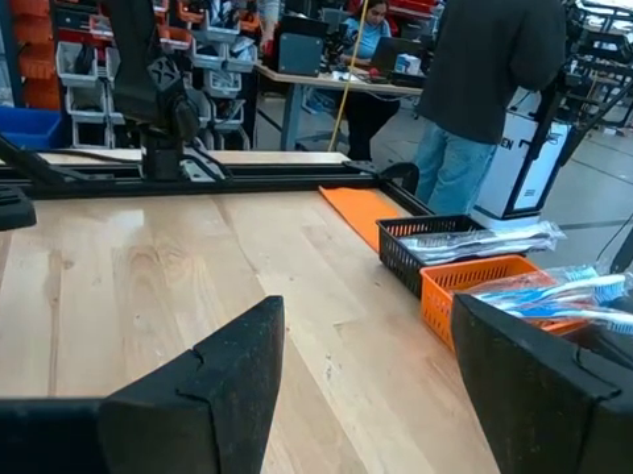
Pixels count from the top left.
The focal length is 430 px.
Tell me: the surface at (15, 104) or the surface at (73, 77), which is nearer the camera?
The surface at (73, 77), it seems.
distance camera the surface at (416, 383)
1.2 ft from the camera.
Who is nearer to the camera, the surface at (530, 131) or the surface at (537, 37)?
That's the surface at (537, 37).
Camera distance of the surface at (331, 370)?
Somewhere near 1.2 ft.
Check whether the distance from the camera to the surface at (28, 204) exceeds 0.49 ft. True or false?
True
